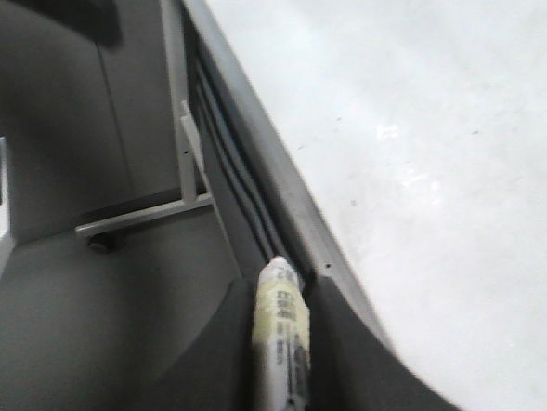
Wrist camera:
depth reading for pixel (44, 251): 130.4 centimetres
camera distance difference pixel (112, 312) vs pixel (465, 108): 95.6 centimetres
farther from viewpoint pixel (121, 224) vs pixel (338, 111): Pixel (121, 224)
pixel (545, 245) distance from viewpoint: 20.7 centimetres
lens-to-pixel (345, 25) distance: 31.5 centimetres
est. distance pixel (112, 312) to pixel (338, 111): 106.5 centimetres
